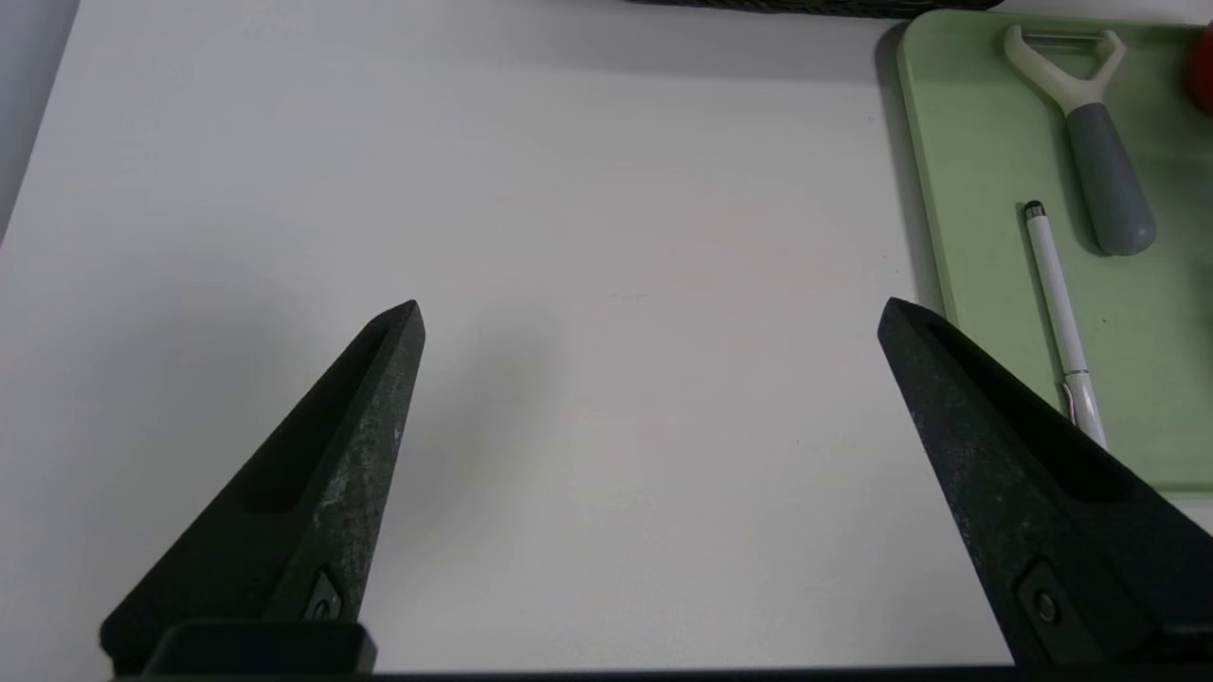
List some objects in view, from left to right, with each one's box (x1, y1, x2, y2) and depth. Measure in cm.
1. green tray: [898, 10, 1213, 498]; 32.9 cm
2. gray vegetable peeler: [1004, 25, 1157, 256]; 30.3 cm
3. white pen: [1024, 201, 1108, 450]; 27.8 cm

